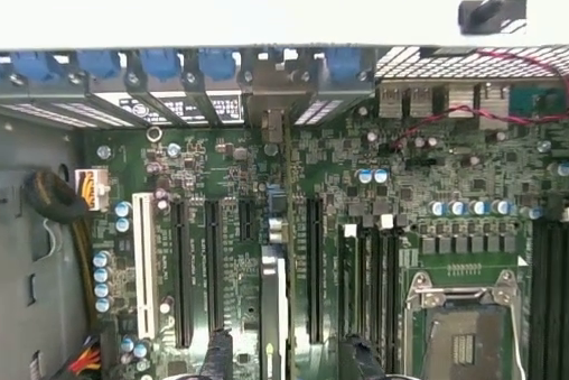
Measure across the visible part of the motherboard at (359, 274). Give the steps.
Real size ~ 27.3 cm
Opposite edges: (95, 293), (532, 263)
Size in pixels = sqrt((532 - 95)**2 + (293 - 263)**2) = 438 px
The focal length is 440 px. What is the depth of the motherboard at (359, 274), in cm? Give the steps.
Distance from the camera = focal length * real size / size in pixels = 440 * 27.3 / 438 = 27.4 cm
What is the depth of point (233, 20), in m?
0.115
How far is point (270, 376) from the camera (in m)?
0.204
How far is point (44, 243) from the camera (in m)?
0.224
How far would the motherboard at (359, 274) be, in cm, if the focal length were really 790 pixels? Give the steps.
Distance from the camera = focal length * real size / size in pixels = 790 * 27.3 / 438 = 49.2 cm
